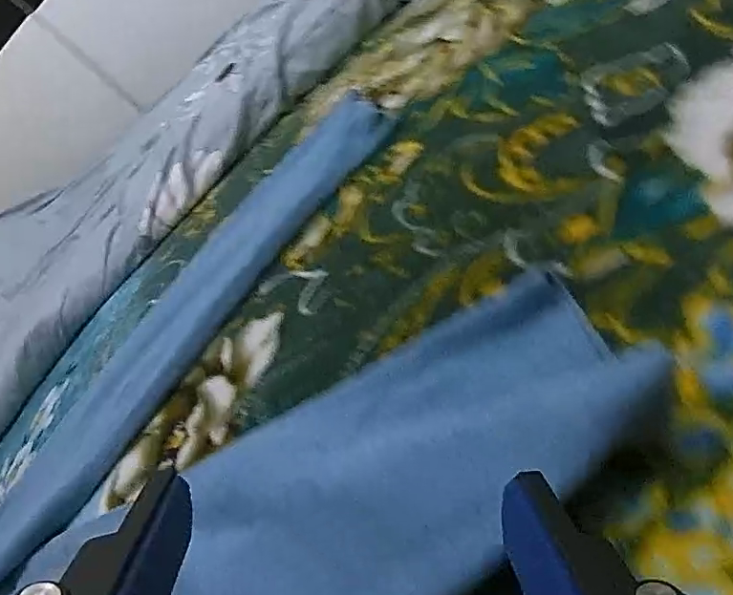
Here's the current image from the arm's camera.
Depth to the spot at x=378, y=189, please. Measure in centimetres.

32.0 cm

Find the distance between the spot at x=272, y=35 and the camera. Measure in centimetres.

58.5 cm

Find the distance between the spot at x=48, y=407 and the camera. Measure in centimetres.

58.0 cm

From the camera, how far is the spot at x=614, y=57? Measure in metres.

0.244 m

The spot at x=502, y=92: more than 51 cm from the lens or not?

no

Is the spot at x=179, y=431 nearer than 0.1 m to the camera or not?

no

